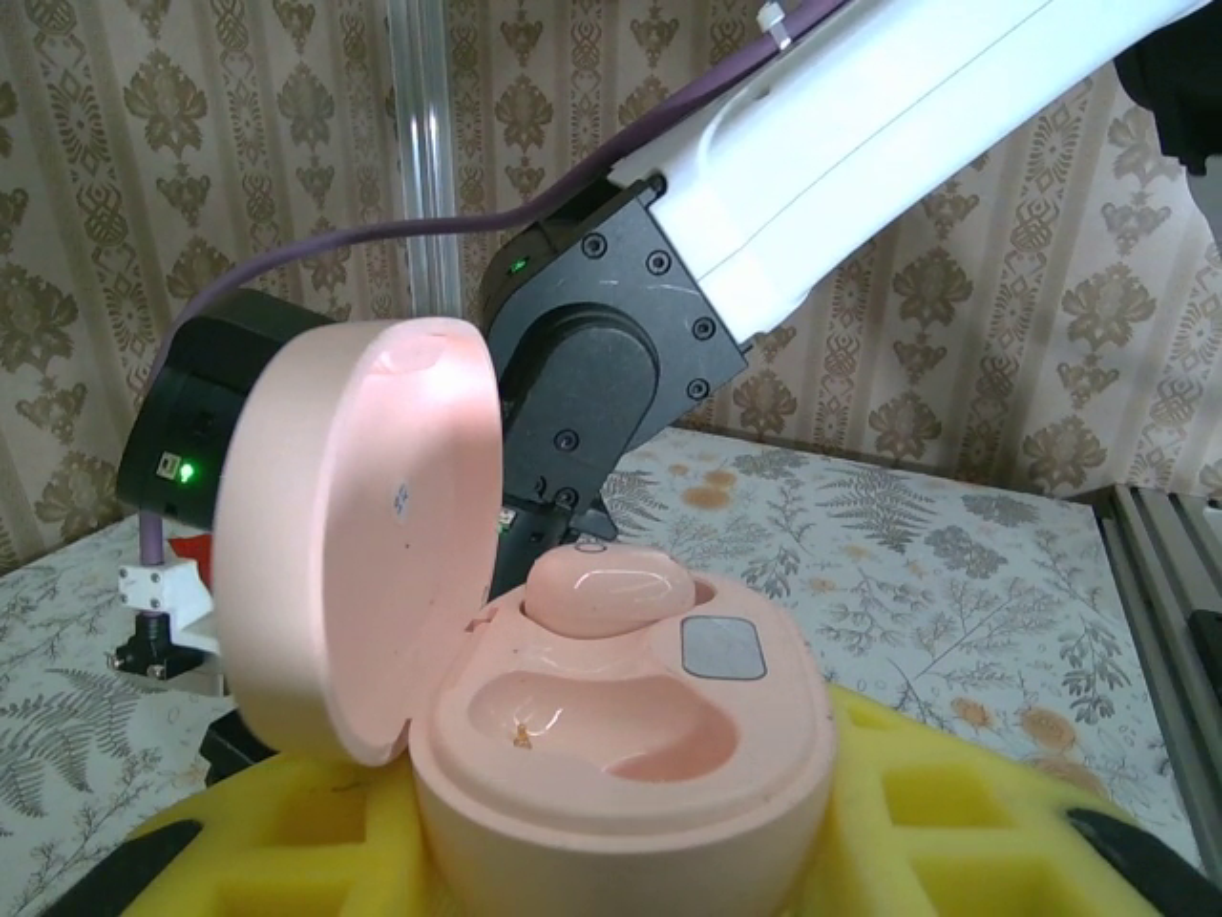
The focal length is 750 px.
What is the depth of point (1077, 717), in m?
0.407
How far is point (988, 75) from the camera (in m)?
0.199
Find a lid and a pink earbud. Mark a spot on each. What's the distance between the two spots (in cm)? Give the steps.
Lid: at (358, 505), depth: about 6.6 cm
Pink earbud: at (592, 591), depth: about 8.5 cm
Difference in the image plane: about 2.3 cm
Depth difference = 8.5 - 6.6 = 1.9 cm
Distance = sqrt(difference in the image plane^2 + depth difference^2) = sqrt(2.3^2 + 1.9^2) = 3.0 cm
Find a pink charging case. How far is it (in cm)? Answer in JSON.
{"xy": [621, 746], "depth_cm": 6.8}
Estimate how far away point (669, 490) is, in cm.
64.3
